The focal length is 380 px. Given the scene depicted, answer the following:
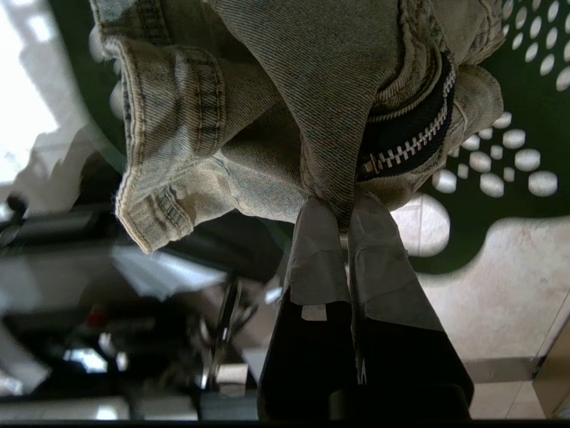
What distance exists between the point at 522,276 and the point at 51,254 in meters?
0.836

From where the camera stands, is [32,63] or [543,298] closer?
[32,63]

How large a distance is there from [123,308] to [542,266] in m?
0.786

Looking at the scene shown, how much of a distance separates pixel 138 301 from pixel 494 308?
75.2 centimetres

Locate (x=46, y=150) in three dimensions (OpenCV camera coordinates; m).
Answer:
(-0.385, -0.102, 0.645)

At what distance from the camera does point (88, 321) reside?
1.687ft

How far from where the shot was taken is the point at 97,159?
0.651 m

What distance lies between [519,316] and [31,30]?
1047mm

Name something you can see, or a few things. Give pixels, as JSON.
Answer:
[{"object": "green laundry basket", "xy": [568, 143]}, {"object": "open metal zipper", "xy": [409, 148]}]

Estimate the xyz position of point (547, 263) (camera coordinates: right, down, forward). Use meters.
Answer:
(0.541, 0.101, 0.762)

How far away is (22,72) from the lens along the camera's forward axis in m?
0.562

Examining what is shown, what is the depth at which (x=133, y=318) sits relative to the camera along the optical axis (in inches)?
20.50

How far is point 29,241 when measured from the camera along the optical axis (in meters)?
0.454

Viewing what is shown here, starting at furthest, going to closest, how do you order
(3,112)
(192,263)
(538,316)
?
(538,316) → (3,112) → (192,263)

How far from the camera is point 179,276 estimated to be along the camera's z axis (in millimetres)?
443

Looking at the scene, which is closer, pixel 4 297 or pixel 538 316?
pixel 4 297

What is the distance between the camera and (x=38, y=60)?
54.8cm

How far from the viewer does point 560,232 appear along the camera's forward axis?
71.0 cm
